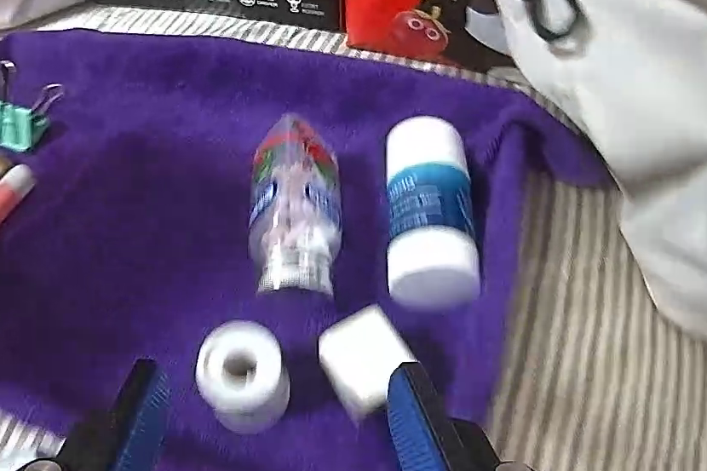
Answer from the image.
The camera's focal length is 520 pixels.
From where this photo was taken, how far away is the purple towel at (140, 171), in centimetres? 26.6 centimetres
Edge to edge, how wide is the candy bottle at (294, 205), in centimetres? 3.7 centimetres
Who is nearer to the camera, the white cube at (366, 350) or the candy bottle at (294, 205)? The white cube
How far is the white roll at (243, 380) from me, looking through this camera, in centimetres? 17.2 centimetres
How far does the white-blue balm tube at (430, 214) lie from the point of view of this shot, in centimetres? 19.2 centimetres
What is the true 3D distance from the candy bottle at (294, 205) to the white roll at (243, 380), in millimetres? 69 millimetres
